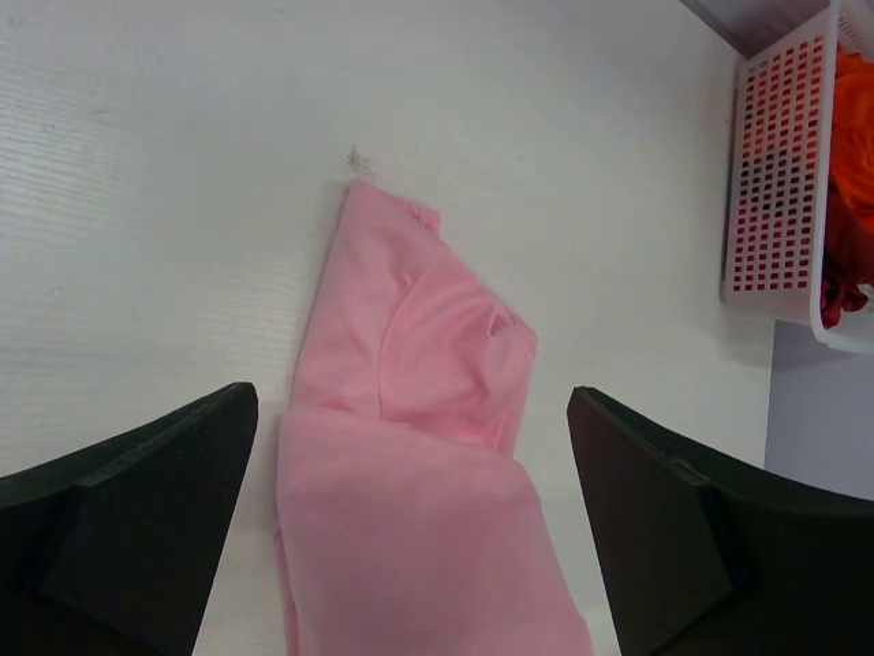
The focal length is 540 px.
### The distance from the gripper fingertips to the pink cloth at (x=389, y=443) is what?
Around 0.136 m

